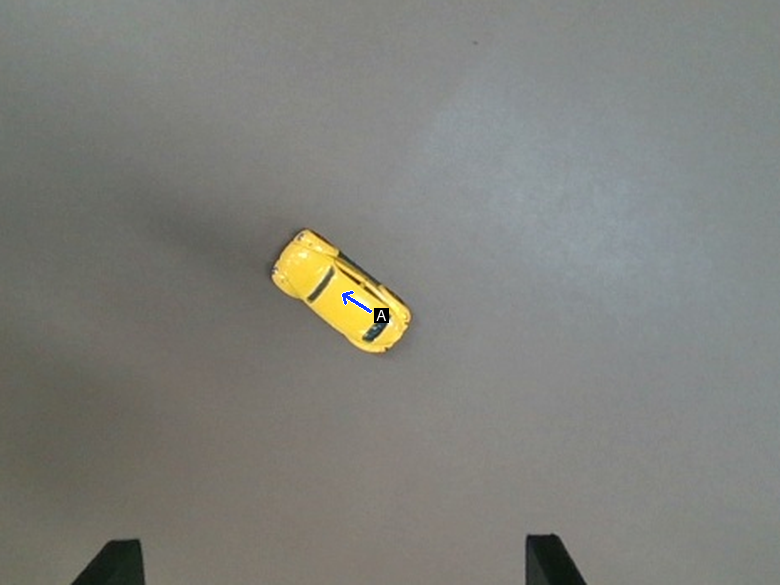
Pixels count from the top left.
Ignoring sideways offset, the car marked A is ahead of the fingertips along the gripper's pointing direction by 285 millimetres.
